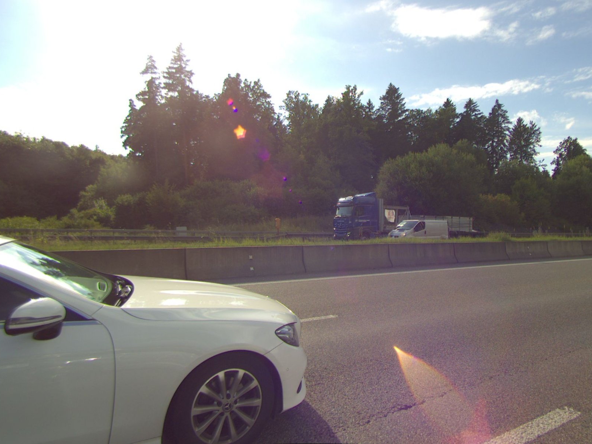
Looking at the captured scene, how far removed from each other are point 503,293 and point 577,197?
70050 millimetres

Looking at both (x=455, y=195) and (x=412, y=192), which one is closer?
(x=412, y=192)

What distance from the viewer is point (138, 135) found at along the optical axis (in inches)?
3159

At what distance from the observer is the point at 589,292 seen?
7.66m

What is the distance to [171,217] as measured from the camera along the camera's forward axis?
136 feet

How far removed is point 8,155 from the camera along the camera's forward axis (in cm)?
8250

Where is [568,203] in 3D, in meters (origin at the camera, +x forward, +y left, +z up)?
(62.45, -48.67, 3.25)

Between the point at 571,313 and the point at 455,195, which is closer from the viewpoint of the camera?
the point at 571,313

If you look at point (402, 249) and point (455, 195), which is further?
point (455, 195)

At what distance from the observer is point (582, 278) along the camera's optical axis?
9.58 m

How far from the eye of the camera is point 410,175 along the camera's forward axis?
42375 mm

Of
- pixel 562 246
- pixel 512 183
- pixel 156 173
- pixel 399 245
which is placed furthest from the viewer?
pixel 156 173

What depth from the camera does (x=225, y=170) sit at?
7689 centimetres

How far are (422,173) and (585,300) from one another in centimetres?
3746

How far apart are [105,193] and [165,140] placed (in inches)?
633

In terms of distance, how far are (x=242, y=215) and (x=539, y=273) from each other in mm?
34717

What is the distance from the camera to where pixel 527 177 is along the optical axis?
6174 cm

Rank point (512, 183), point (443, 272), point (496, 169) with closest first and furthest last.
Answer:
point (443, 272) → point (512, 183) → point (496, 169)

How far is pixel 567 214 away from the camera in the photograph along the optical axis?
6453 cm

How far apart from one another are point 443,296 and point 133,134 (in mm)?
85038

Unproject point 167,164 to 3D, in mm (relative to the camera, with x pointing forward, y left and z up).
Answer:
(81759, 27993, 12099)

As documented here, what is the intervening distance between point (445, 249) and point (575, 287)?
615 centimetres

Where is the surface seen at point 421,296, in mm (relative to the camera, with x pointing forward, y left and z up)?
(7316, -2584, -1471)
